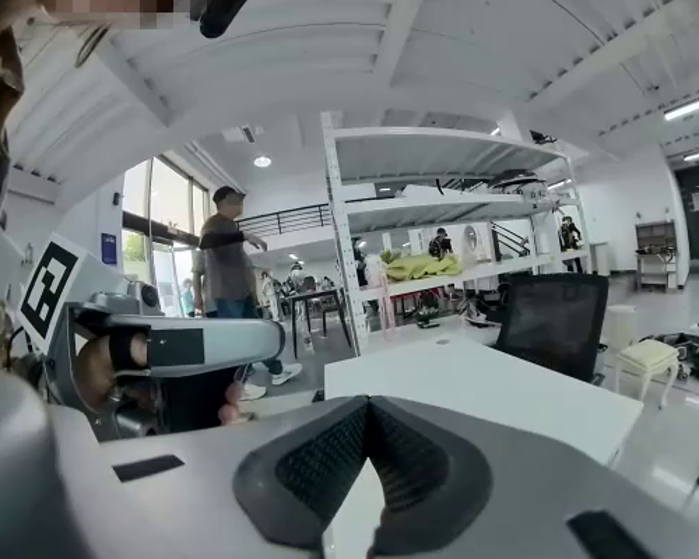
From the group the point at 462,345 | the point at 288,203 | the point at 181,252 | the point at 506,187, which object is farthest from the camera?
the point at 288,203

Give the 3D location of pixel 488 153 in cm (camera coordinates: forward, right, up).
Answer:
(121.6, 98.3, 93.5)

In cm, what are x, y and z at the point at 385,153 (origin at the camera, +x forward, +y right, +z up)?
(120.7, 21.2, 79.8)

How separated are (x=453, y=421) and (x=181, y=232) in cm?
625.1

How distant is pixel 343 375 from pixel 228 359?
70.3 centimetres

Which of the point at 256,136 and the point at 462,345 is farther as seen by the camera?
the point at 256,136

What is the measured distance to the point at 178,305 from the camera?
404.3 centimetres

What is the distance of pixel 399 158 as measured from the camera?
1.30m

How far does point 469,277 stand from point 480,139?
34.99 inches

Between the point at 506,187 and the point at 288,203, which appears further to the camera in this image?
the point at 288,203

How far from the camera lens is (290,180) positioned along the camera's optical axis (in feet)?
20.72

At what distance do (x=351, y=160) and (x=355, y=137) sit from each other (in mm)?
264

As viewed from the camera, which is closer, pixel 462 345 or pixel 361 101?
pixel 462 345

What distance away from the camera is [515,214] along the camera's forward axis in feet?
4.99

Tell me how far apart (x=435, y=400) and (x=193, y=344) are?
548 mm

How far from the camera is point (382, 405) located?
3.70 inches

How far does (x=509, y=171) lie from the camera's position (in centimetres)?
117.7

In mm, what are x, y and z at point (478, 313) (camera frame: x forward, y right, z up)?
(1209, 839, -218)

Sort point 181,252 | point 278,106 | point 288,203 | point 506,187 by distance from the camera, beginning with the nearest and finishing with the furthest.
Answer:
point 506,187 → point 278,106 → point 181,252 → point 288,203

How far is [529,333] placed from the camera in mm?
713

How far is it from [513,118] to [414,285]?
2.33 m

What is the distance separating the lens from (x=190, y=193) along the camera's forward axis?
5.06m

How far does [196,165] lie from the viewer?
15.382ft
